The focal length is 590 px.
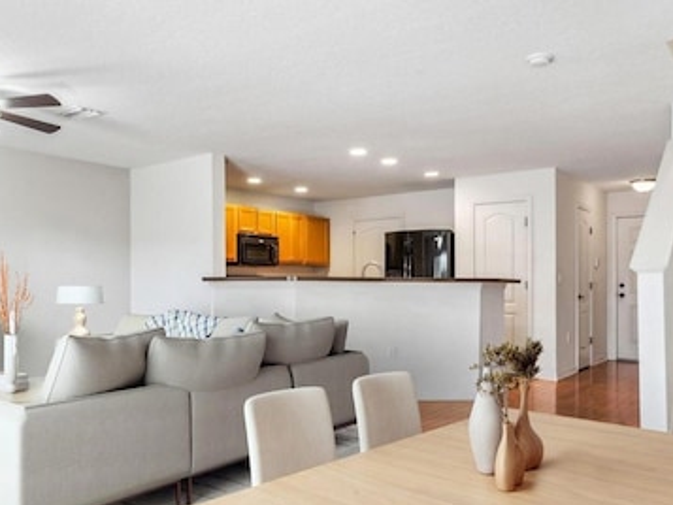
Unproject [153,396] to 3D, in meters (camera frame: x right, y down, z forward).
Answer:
(-0.92, 0.72, 2.87)

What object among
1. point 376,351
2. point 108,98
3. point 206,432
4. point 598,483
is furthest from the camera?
point 376,351

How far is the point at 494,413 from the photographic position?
1.60 meters

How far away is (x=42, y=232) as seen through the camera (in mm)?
6463

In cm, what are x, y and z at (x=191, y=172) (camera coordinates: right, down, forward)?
(-167, -91, 671)

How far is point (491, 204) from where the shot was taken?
25.6 feet

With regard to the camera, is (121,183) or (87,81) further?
(121,183)

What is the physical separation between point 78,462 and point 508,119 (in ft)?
14.0

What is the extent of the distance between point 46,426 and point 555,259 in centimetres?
616

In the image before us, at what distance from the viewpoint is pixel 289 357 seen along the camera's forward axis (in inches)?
151

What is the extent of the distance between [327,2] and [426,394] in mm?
4161

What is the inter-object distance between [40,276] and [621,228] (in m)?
7.80

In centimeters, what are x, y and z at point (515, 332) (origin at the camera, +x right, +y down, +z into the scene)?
(219, 100, 752)

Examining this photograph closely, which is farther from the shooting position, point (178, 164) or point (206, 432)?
point (178, 164)

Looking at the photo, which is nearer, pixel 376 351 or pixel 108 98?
pixel 108 98

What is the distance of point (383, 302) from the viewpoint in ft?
20.6

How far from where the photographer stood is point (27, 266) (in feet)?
20.7

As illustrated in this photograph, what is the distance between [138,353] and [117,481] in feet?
2.02

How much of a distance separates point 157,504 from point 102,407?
0.79 meters

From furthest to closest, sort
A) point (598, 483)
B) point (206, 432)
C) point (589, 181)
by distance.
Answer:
point (589, 181), point (206, 432), point (598, 483)

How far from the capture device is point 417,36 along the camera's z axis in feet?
11.4

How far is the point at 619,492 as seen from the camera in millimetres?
1514

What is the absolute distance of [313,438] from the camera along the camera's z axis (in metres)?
1.97
